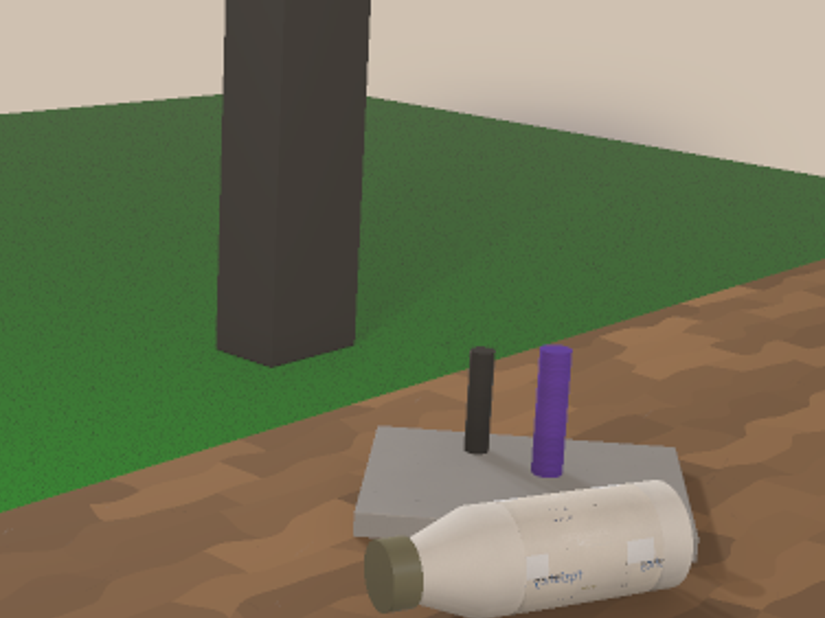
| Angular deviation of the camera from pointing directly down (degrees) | 75 |
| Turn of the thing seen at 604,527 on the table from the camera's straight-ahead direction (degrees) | 64 |
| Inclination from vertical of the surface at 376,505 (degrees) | 88 |
